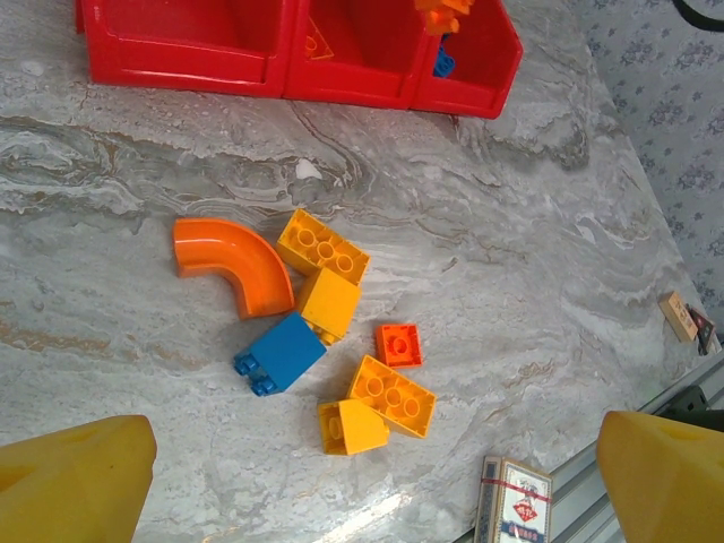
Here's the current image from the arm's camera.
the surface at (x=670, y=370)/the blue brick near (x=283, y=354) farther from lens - The surface at (x=670, y=370)
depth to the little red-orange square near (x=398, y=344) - 328 mm
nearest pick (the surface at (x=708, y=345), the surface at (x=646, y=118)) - The surface at (x=708, y=345)
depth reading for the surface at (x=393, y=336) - 326 mm
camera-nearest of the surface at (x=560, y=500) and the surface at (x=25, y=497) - The surface at (x=25, y=497)
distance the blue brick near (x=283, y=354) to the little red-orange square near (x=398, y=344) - 101 mm
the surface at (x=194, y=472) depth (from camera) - 242 mm
